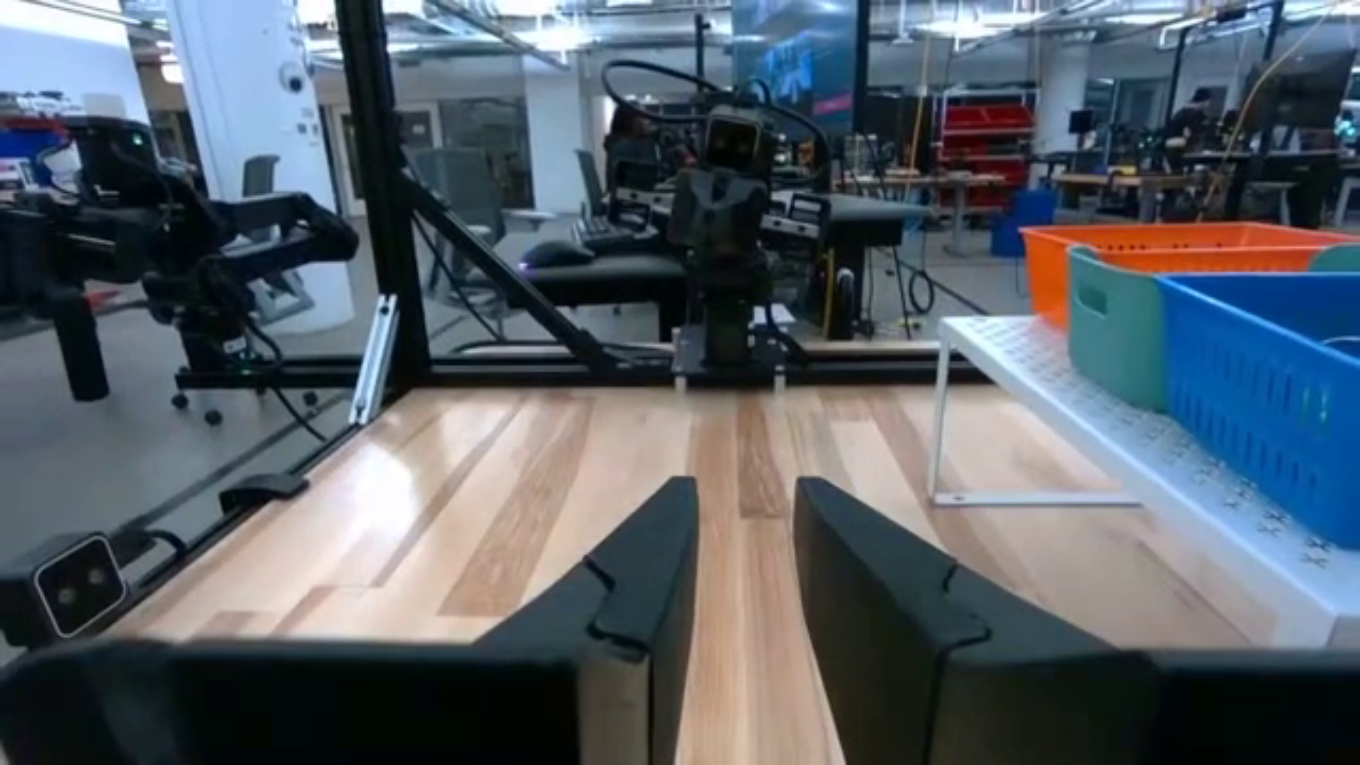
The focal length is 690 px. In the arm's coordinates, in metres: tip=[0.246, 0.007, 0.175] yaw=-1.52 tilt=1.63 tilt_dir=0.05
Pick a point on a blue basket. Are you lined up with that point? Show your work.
Blue basket: at (1263, 370)
Going straight down, the gripper lands: below the picture
Error right in the picture ≈ 0.174 m
Error up in the picture ≈ 0.112 m
Picture right, in the arm's axes = (cos(yaw), sin(yaw)) = (cos(-1.52), sin(-1.52)) = (0.051, -0.999)
Picture up, in the arm's axes = (-sin(yaw), cos(yaw)) = (0.999, 0.051)
Move = error right × picture right + error up × picture up = 0.174 × (0.051, -0.999) + 0.112 × (0.999, 0.051) = (0.121, -0.168) m
New position = tip + move = (0.246, 0.007) + (0.121, -0.168) = (0.367, -0.161) m
Length of the move = √(0.121² + (-0.168)²) = 0.207 m
Lined up (within 0.02 m)? 0.207 ≥ 0.02, so no
